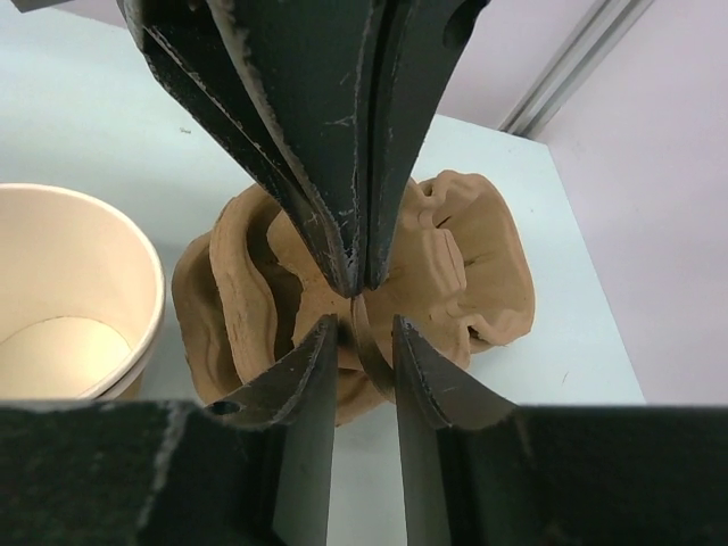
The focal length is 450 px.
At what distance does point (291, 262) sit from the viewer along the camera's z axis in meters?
0.180

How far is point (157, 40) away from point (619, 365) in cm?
39.5

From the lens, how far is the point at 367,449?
256mm

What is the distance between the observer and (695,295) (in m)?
0.326

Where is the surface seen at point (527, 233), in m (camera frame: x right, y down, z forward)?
(0.149, -0.035, 0.409)

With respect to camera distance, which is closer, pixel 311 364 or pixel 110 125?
pixel 311 364

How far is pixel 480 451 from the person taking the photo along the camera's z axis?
0.145 ft

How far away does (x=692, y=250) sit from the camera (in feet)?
1.093

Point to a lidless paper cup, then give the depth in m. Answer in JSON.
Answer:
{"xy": [68, 283], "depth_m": 0.195}

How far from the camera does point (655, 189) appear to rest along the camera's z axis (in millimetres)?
369

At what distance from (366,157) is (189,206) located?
0.812 feet

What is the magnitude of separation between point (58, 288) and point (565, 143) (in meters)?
0.475

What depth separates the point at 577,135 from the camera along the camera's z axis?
1.517ft

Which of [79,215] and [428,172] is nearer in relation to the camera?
[79,215]

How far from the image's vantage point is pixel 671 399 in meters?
0.331

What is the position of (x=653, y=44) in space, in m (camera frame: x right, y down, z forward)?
(0.257, -0.202, 0.389)

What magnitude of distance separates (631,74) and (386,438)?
0.396 meters

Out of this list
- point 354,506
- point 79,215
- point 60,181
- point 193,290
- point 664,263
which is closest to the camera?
point 79,215
